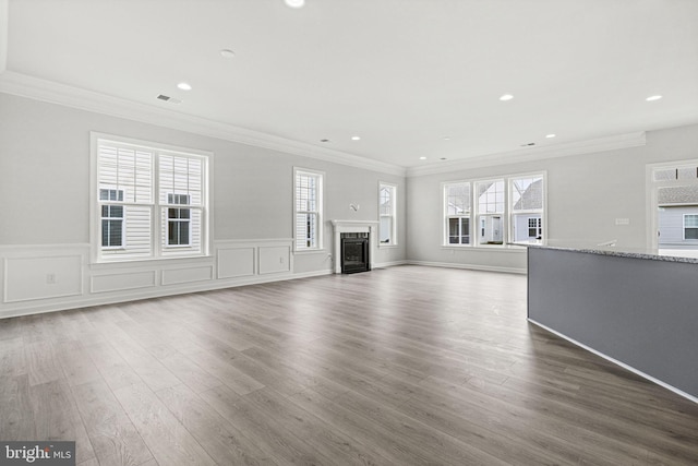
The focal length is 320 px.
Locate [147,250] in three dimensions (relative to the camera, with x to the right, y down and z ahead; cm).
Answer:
(-318, 28, 512)

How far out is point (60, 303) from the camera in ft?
14.0

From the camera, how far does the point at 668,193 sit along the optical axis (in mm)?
6023

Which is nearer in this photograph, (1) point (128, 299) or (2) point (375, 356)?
(2) point (375, 356)

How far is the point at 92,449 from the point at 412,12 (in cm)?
362

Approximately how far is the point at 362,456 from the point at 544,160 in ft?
25.7

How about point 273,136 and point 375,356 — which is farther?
point 273,136

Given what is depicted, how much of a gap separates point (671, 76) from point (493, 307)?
352 cm

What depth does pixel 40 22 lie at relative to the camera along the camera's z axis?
2.91 metres

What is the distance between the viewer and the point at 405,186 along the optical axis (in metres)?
9.95

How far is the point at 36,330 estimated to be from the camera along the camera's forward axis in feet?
11.3

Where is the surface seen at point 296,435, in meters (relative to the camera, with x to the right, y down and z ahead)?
(-0.27, 1.05, 1.67)

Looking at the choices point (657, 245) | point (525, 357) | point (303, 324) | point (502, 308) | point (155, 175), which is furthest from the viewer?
point (657, 245)

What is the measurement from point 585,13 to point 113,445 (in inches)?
176

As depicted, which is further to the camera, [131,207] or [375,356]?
[131,207]

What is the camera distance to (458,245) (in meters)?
8.93

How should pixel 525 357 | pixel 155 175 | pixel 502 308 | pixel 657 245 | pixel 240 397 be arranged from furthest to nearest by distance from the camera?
1. pixel 657 245
2. pixel 155 175
3. pixel 502 308
4. pixel 525 357
5. pixel 240 397

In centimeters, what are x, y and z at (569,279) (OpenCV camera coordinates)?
(213, 45, 312)

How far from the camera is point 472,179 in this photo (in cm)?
853

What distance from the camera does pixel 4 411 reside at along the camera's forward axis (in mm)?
1879

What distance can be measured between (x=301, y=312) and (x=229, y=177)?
318cm

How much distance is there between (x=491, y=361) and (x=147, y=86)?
5039 mm

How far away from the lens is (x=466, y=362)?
2590mm
